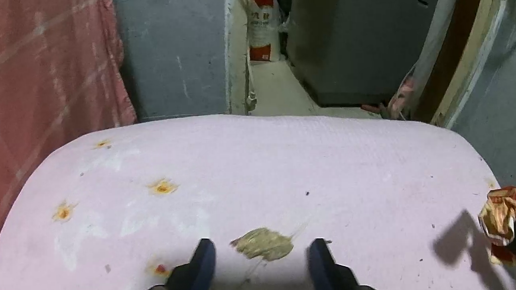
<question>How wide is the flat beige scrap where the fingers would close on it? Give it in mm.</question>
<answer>16 mm</answer>
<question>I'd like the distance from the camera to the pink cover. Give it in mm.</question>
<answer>161 mm</answer>
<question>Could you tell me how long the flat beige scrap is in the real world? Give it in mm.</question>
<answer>31 mm</answer>
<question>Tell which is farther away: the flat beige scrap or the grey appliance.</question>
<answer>the grey appliance</answer>
